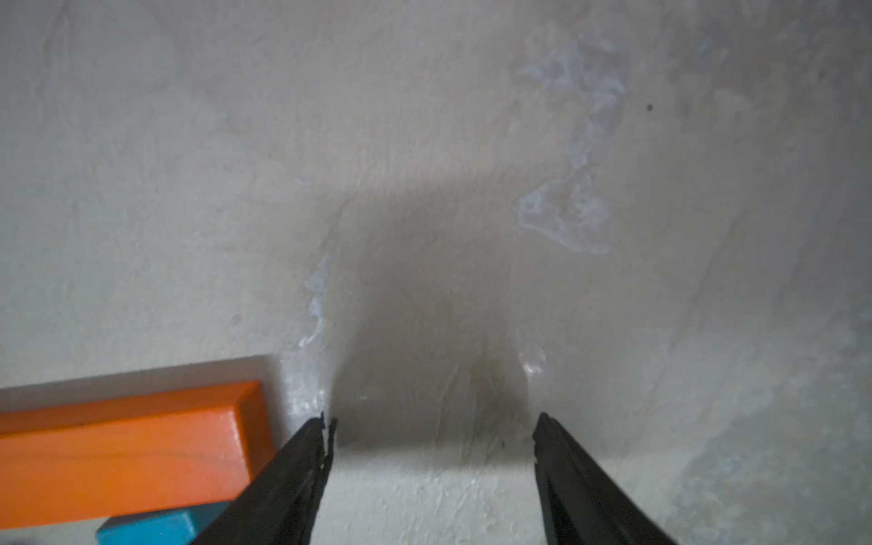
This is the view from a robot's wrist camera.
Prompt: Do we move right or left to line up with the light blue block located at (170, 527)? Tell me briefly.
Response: I'm going with left.

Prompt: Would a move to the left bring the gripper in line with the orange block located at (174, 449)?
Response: yes

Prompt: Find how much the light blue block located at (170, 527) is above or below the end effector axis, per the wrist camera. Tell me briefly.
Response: Looks like 0.018 m down.

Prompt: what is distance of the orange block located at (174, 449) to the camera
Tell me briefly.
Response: About 0.089 m from the camera.

